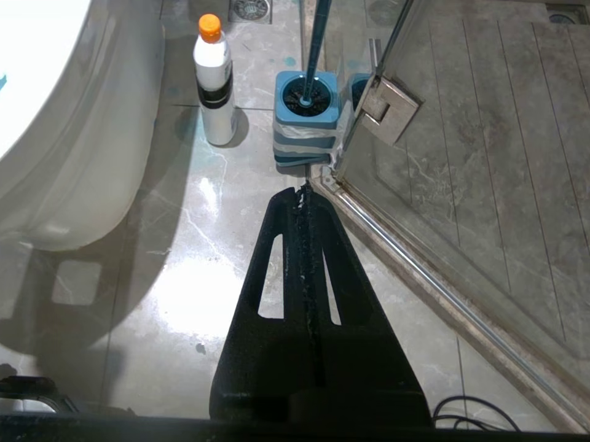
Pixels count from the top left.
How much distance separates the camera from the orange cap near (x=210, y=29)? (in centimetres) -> It's about 53.4 cm away.
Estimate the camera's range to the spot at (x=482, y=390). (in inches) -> I'd estimate 27.0 in.
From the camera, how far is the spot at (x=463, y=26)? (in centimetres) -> That's 35.3 cm.
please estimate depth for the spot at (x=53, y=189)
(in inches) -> Around 16.5 in.
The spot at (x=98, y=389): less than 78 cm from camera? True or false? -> true
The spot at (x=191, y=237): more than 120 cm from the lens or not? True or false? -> false
